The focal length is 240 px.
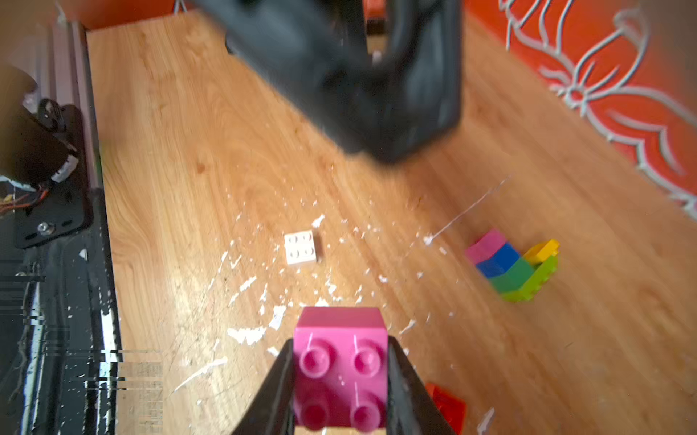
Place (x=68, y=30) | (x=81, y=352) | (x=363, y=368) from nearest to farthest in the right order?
(x=363, y=368), (x=81, y=352), (x=68, y=30)

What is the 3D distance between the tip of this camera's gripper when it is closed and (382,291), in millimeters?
241

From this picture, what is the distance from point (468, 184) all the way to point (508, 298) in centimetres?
16.7

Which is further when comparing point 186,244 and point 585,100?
point 585,100

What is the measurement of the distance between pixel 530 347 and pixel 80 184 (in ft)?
2.07

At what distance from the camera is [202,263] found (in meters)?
0.32

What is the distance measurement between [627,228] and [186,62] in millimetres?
838

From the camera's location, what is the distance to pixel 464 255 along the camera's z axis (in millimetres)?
357

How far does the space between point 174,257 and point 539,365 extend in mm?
484

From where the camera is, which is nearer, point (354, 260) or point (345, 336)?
point (345, 336)

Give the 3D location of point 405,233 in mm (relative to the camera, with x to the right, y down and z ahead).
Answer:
(96, 30, 365)

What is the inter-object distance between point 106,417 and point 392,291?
31.9 cm

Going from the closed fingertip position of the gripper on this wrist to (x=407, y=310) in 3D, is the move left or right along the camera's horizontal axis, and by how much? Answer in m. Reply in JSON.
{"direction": "right", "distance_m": 0.086}

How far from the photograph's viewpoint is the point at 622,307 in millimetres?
345

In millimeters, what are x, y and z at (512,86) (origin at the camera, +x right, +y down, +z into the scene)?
(357, -242, 505)

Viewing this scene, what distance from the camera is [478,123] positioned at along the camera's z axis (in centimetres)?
45.1

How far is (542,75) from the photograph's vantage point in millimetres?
498

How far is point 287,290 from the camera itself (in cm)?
31.6

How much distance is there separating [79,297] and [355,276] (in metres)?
0.32

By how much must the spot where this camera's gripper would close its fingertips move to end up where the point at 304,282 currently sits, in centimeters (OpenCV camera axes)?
(-4.9, 3.6, 22.8)

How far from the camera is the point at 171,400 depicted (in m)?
0.25

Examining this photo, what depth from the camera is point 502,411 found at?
0.28 m

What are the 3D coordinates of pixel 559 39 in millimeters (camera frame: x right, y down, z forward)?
(413, -303, 458)

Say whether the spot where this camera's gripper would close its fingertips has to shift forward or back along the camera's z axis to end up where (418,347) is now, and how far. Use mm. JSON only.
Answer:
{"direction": "forward", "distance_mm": 205}

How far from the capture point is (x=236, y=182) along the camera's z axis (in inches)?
15.06

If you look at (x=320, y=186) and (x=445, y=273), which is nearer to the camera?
(x=445, y=273)

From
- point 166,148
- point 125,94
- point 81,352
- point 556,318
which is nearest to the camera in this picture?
point 81,352
